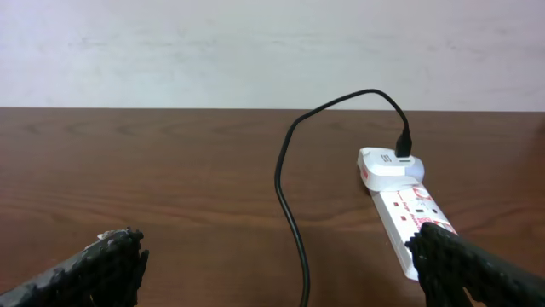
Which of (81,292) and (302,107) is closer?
(81,292)

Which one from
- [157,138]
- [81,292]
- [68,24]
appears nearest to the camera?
[81,292]

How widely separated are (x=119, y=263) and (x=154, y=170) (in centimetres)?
36.3

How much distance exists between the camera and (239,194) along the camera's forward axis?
14.61 inches

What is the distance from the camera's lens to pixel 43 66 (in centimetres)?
58.9

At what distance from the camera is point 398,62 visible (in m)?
0.564

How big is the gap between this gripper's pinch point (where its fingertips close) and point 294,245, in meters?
0.216

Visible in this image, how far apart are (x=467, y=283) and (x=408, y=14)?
0.579 meters

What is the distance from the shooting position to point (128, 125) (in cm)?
55.6

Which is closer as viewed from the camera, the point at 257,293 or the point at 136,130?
the point at 257,293

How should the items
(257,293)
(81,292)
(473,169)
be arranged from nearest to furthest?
1. (81,292)
2. (257,293)
3. (473,169)

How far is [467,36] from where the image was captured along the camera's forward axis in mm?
532

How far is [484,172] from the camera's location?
15.78 inches

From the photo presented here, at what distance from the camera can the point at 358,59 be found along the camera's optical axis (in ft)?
1.846

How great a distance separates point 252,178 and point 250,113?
9.03 inches

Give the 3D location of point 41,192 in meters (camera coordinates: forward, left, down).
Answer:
(0.384, 0.321, 0.056)

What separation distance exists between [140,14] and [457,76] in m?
0.655

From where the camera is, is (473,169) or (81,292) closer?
(81,292)

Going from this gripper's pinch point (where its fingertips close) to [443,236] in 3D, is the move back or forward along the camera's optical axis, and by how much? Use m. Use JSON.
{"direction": "back", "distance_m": 0.018}

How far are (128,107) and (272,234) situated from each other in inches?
19.75

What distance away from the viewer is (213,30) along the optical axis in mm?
544

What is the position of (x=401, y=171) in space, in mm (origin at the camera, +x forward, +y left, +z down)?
(326, -156, 23)

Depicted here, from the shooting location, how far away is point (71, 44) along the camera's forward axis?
0.563 meters

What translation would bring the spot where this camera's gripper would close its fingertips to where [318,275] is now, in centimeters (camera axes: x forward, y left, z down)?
(17.1, -4.7, 8.5)

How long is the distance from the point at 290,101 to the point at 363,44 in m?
0.184

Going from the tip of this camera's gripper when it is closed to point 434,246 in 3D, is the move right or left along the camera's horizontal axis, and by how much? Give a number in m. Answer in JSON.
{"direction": "right", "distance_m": 0.047}

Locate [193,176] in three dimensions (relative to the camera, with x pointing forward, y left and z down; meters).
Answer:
(0.407, 0.112, 0.035)
